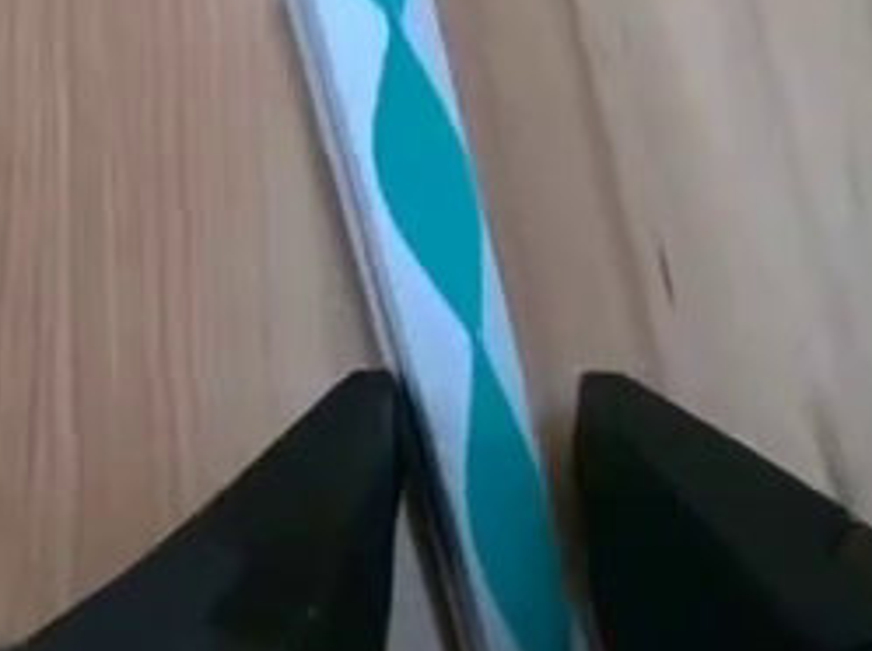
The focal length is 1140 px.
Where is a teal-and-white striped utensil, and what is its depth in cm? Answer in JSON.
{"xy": [418, 225], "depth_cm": 10.6}
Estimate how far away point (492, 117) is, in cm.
12.2
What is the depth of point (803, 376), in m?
0.114
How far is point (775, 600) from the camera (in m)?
0.064
